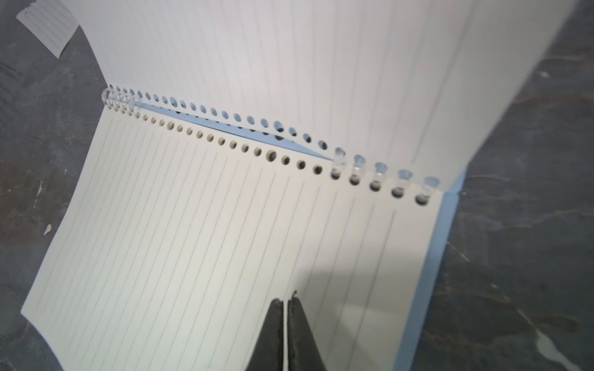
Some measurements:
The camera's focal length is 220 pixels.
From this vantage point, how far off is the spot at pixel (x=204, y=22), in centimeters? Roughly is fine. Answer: 10
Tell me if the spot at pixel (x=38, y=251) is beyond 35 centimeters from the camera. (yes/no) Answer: no
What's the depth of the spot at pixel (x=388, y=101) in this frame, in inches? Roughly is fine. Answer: 3
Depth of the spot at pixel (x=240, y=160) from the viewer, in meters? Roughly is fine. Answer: 0.13
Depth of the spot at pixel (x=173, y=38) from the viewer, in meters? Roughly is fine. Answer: 0.11
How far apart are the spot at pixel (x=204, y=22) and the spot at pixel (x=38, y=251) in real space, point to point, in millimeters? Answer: 239
